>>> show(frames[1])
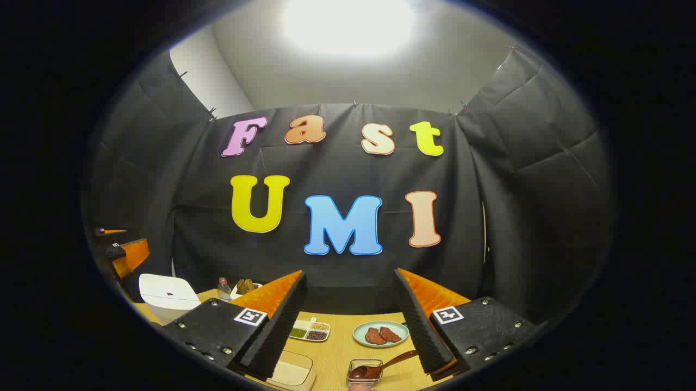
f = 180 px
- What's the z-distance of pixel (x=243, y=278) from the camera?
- 665 millimetres.
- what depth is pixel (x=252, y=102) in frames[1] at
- 1932 millimetres.
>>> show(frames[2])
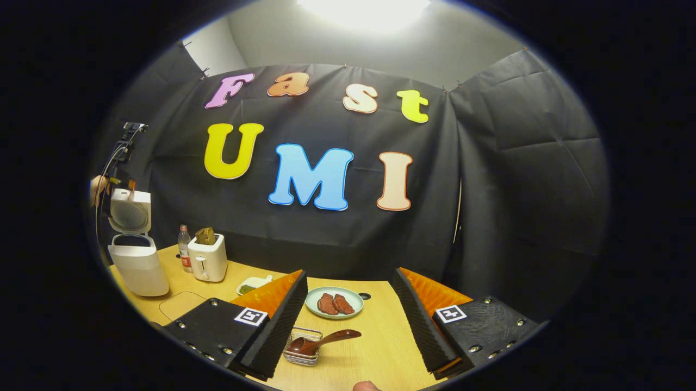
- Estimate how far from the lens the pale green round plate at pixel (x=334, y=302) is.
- 470 millimetres.
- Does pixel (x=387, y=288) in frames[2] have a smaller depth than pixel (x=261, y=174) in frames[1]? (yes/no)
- Yes.
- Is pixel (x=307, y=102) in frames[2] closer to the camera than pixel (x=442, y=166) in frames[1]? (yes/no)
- Yes.
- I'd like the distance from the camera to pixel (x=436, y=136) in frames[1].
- 900 millimetres.
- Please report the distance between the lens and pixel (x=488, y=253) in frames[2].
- 527 millimetres.
